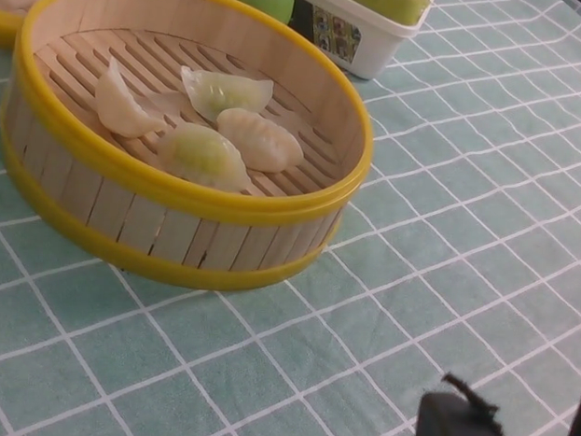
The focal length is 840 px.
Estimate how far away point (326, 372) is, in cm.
45.3
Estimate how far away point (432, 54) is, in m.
0.781
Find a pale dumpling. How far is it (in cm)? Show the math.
Position in the image: (269, 145)
Edges: (218, 118), (295, 165)
Size in the image = √((295 − 218)² + (165 − 118)²) = 90 px
Physical size ≈ 5.6 cm
Distance = focal length × physical size / size in the image = 840 × 5.6 / 90 = 52.3 cm
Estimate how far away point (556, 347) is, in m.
0.532
